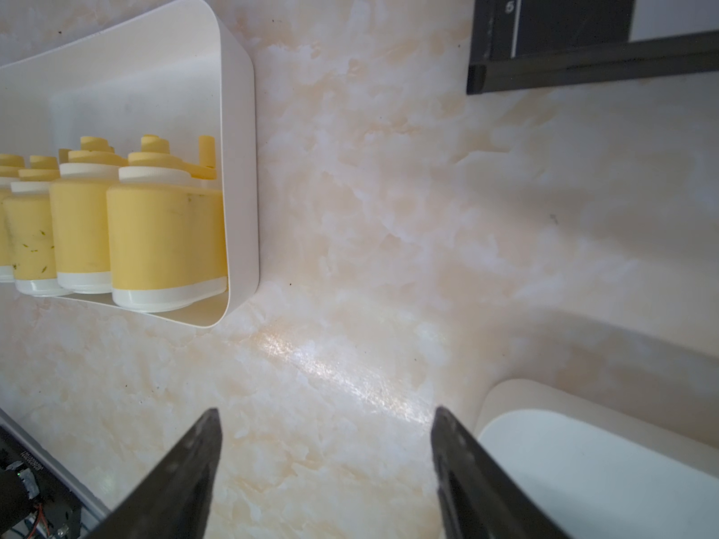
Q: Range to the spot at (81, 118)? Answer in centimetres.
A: 25.5 cm
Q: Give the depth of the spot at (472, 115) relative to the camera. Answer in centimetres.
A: 16.7 cm
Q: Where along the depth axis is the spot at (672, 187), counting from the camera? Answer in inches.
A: 5.9 in
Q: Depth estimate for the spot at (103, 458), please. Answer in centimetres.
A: 31.0 cm
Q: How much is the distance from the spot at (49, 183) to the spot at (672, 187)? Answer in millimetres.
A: 331 mm
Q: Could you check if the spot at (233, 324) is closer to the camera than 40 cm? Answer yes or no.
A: Yes
